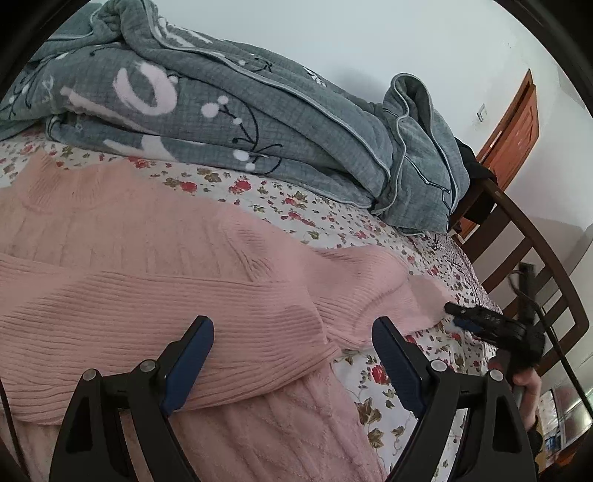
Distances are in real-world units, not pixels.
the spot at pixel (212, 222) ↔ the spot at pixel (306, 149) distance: 20.7 cm
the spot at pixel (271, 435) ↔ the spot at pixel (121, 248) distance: 15.1 cm
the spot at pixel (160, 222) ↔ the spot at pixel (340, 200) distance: 31.5 cm
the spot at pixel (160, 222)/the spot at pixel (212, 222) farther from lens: the spot at pixel (212, 222)
